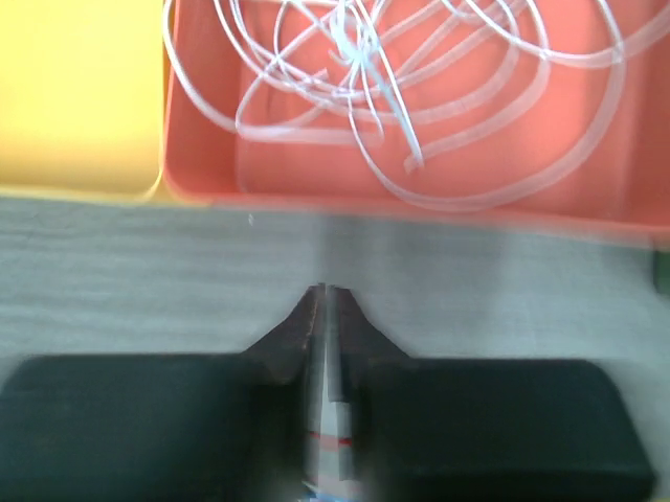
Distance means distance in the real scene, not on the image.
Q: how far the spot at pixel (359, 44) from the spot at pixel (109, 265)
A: About 17.7 cm, straight-line.
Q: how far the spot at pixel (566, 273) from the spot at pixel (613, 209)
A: About 3.3 cm, straight-line.
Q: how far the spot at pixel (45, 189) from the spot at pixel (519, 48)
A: About 25.9 cm, straight-line.
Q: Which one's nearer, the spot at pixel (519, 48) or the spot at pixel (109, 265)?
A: The spot at pixel (519, 48), it seems.
